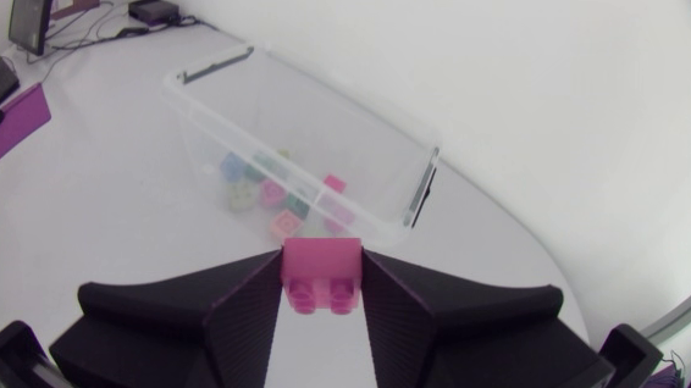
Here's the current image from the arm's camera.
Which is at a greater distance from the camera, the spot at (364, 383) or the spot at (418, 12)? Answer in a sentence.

Comparing the spot at (418, 12) and the spot at (364, 383), the more distant object is the spot at (418, 12).

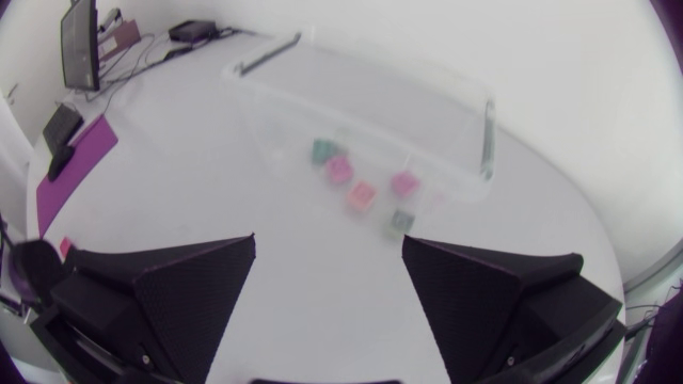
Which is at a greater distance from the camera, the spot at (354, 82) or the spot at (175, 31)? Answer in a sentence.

Comparing the spot at (175, 31) and the spot at (354, 82), the more distant object is the spot at (175, 31).

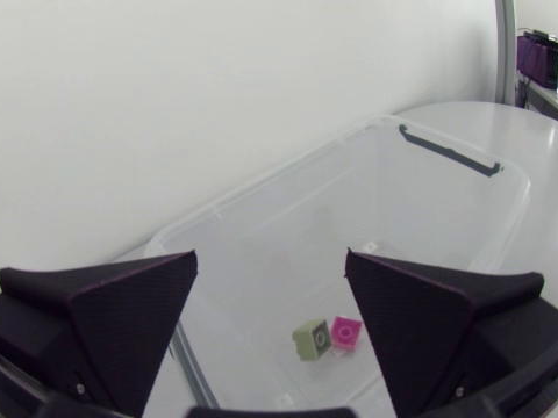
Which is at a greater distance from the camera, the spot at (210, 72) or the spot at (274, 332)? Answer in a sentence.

Comparing the spot at (274, 332) and the spot at (210, 72), the more distant object is the spot at (210, 72).

